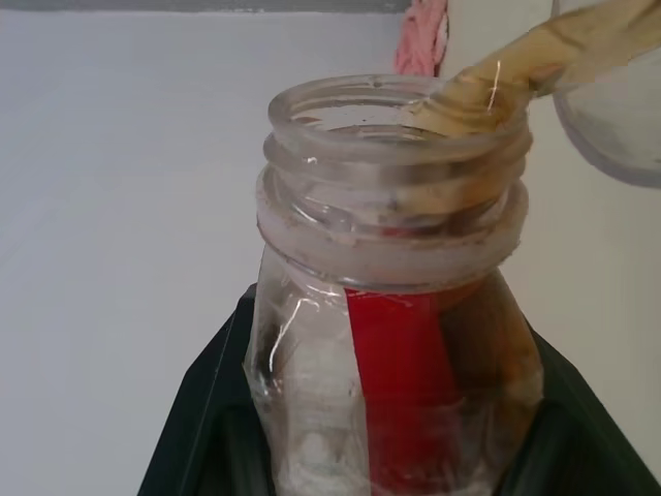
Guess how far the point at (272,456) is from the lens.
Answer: Depth: 64 mm.
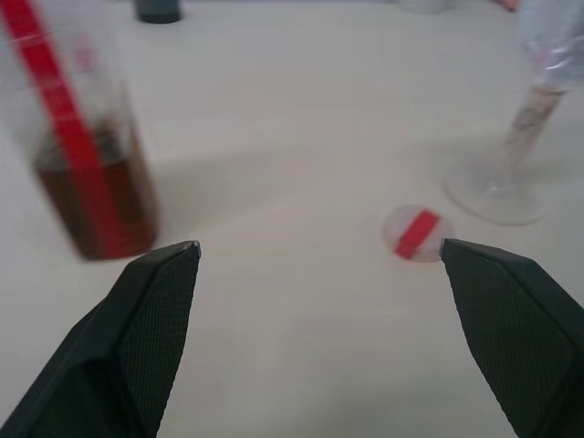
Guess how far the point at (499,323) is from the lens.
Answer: Depth: 75 mm.
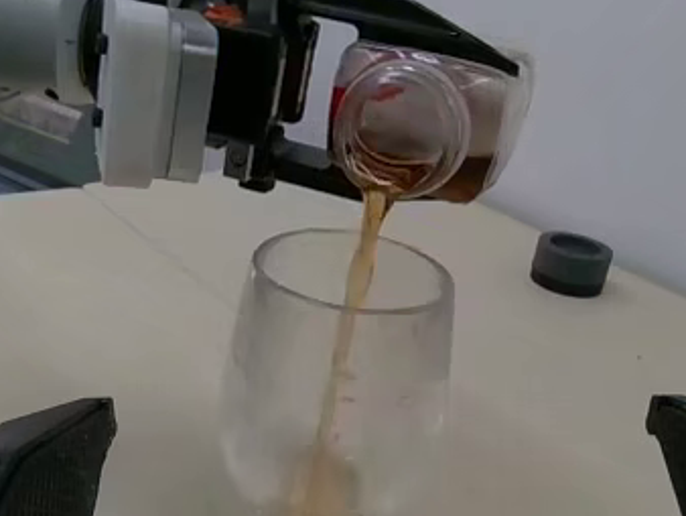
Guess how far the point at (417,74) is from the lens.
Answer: Depth: 253 mm.
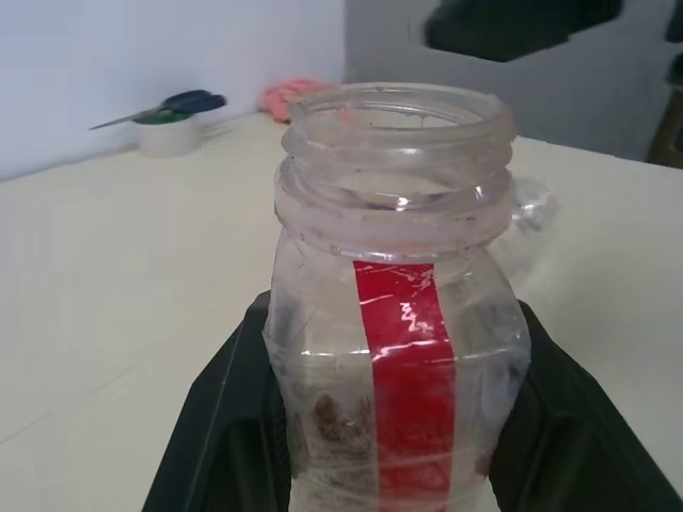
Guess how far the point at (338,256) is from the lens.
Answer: Depth: 68 mm.
